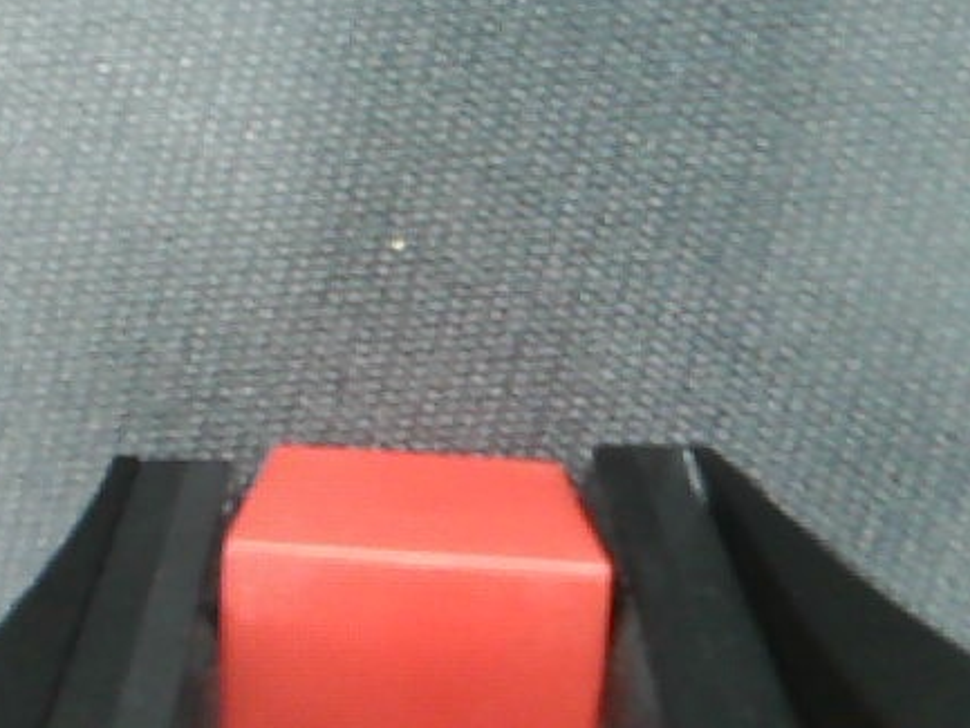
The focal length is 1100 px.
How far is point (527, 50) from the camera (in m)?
0.126
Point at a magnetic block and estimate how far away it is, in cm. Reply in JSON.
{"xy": [415, 599], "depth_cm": 9.2}
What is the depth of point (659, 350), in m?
0.128
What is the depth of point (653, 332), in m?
0.128
